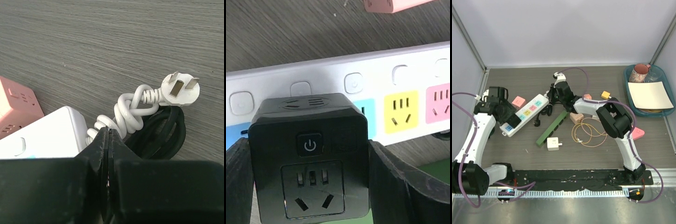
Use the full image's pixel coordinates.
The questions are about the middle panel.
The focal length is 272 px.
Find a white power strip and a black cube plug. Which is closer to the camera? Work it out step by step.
White power strip: pixel (420, 69), depth ≈ 21.4 cm
Black cube plug: pixel (308, 158), depth ≈ 13.1 cm
Compare the depths: 13.1 < 21.4
Closer: black cube plug
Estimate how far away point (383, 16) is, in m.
0.28
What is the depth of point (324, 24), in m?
0.27
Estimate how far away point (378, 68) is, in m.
0.20
